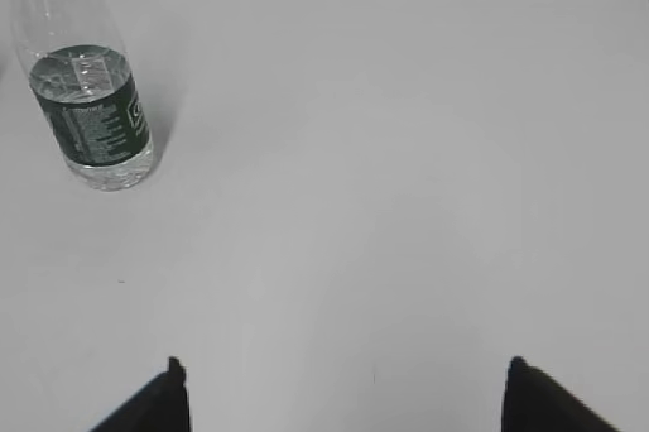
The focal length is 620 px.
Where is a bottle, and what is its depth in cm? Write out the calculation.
Pixel: (87, 99)
Edge pixels: (40, 105), (131, 71)
Apparent size = √((131 − 40)² + (105 − 71)²) = 97 px
True size ≈ 6.0 cm
Distance from the camera = focal length × true size ÷ apparent size = 620 × 6.0 ÷ 97 = 38.4 cm
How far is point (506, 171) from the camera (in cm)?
47.6
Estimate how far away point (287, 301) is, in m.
0.402
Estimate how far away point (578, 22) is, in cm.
58.8
